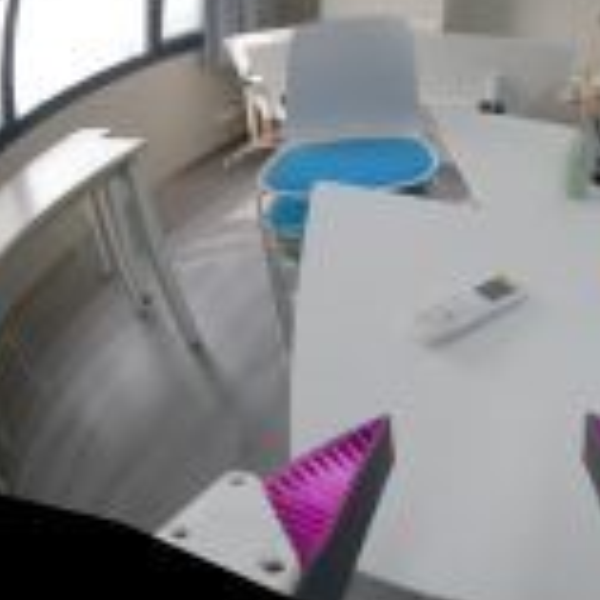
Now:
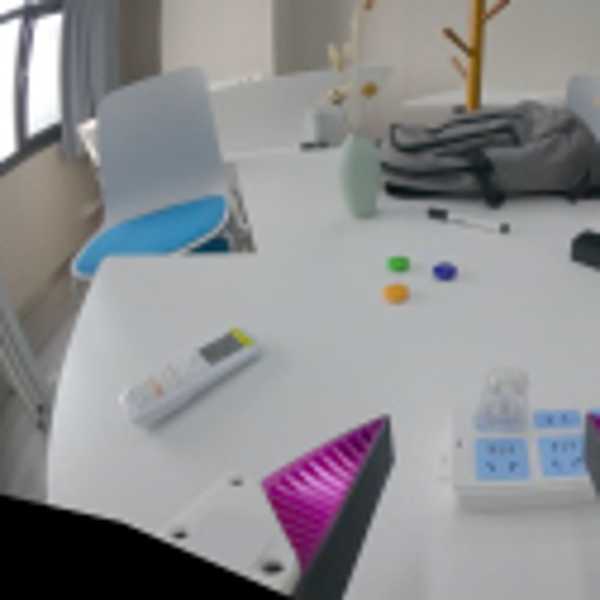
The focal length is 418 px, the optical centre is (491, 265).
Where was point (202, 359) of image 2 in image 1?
[482, 296]
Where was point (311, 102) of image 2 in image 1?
[494, 65]
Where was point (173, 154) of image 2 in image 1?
[371, 94]
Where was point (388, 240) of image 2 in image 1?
[598, 223]
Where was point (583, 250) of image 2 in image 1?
out of view
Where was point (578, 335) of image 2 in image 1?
out of view
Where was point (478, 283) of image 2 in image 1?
out of view
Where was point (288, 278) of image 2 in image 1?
[526, 239]
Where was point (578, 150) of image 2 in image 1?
out of view
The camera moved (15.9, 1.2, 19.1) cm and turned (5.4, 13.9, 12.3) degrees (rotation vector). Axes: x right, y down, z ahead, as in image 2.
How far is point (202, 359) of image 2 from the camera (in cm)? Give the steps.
Match in image 1: (482, 296)
Lens distortion: too large to triangulate
Depth by eye ≈ 33.3 cm
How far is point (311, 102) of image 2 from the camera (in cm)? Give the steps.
Match in image 1: (494, 65)
Lens distortion: too large to triangulate
Depth by eye ≈ 146.4 cm
